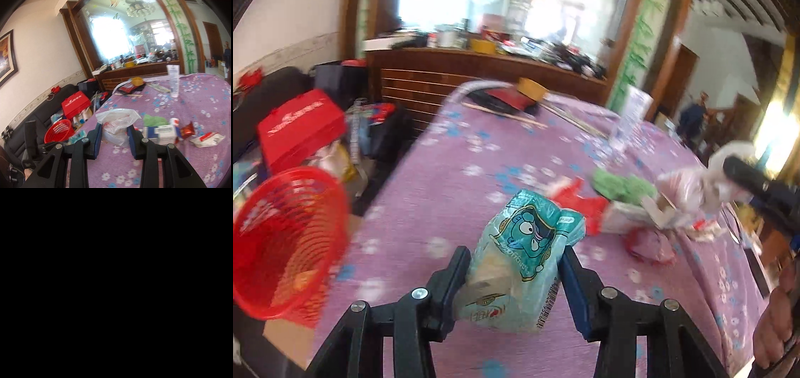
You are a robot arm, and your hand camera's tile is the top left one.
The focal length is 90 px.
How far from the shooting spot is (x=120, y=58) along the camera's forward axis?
1.051m

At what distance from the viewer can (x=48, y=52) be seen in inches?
42.78

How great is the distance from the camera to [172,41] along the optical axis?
61.7 cm

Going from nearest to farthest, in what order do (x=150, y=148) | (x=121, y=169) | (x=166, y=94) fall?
(x=150, y=148)
(x=121, y=169)
(x=166, y=94)

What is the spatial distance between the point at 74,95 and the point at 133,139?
1.225 meters

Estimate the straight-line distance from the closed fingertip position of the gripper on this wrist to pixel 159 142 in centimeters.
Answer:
12.4

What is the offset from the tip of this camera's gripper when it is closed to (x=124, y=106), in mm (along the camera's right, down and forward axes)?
(52, -3, 334)

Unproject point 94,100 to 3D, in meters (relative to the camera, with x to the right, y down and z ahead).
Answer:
(-0.272, 0.004, 1.210)

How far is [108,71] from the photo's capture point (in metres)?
1.124

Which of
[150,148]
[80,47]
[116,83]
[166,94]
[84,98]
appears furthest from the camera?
[80,47]

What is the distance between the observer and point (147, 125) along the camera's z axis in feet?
0.866

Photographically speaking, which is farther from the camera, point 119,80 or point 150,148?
point 119,80

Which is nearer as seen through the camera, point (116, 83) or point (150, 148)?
point (150, 148)

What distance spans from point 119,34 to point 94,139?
1288 mm

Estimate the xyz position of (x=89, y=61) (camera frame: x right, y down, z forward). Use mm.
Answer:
(-381, -613, 1271)

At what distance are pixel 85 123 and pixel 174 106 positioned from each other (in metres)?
0.438

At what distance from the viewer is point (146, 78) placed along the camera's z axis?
0.642 m

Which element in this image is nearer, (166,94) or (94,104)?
(166,94)

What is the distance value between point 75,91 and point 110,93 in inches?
22.96

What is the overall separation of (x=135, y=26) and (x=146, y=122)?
1.090 meters

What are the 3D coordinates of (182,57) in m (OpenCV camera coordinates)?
(0.636, -0.394, 0.571)

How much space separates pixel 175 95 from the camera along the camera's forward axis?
35.8cm

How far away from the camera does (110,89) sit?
1314 mm

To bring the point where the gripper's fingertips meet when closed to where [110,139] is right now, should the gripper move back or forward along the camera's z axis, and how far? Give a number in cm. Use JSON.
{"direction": "back", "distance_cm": 2.4}

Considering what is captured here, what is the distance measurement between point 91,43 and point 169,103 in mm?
1452

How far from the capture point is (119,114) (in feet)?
0.377

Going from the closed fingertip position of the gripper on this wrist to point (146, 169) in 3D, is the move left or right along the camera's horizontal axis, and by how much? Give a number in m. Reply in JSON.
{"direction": "right", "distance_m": 0.020}
